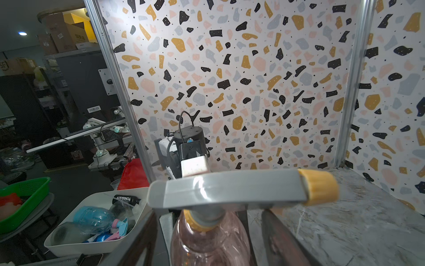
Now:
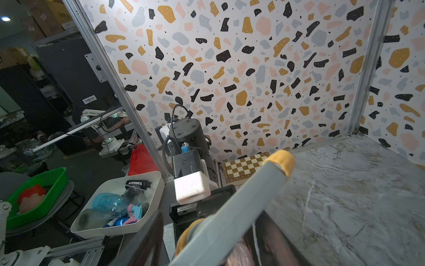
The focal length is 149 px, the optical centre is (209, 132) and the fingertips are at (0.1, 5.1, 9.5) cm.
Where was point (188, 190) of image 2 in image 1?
[193, 169]
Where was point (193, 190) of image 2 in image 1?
[197, 169]
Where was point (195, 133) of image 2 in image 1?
[198, 136]
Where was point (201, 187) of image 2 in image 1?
[205, 167]
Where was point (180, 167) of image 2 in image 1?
[187, 152]
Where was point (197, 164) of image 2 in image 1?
[202, 150]
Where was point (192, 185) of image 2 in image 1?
[196, 165]
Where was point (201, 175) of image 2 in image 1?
[205, 159]
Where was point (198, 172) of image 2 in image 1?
[202, 156]
